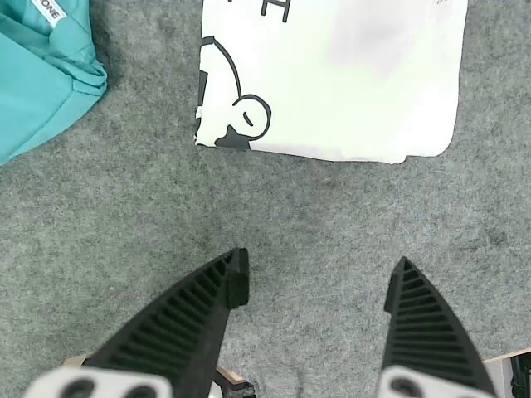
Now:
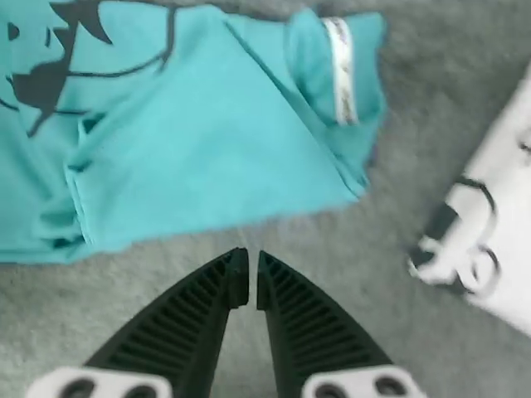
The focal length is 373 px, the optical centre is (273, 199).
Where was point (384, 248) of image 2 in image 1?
[174, 134]
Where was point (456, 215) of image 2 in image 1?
[207, 74]
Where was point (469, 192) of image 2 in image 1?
[208, 50]
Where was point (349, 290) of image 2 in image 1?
[164, 185]
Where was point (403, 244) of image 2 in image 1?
[187, 122]
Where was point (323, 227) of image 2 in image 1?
[109, 135]
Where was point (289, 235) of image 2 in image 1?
[83, 155]
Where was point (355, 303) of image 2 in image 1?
[175, 195]
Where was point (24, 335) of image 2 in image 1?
out of view
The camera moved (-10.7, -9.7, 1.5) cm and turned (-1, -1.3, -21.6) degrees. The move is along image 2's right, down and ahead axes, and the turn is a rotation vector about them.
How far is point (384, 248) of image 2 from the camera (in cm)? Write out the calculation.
Same point in image 1: (174, 134)
Lens distortion: small
With the camera's turn undone = (174, 134) rotated by (1, 1.3, 21.6) degrees = (214, 97)
Parallax in x = 214 - 384 = -170 px
Pixels from centre = 214 - 273 = -59 px
Depth = (focal length * move right - pixels from centre * move ahead) / parallax = (373 * (-10.7) - (-59) * 1.5) / (-170) = (-3991.1 - (-88.5)) / (-170) = -3902.6 / (-170) = 23.0 cm
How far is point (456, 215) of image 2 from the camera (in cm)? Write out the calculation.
Same point in image 1: (207, 74)
Lens distortion: small
With the camera's turn undone = (207, 74) rotated by (1, 1.3, 21.6) degrees = (267, 53)
Parallax in x = 267 - 456 = -189 px
Pixels from centre = 267 - 273 = -6 px
Depth = (focal length * move right - pixels from centre * move ahead) / parallax = (373 * (-10.7) - (-6) * 1.5) / (-189) = (-3991.1 - (-9)) / (-189) = -3982.1 / (-189) = 21.1 cm
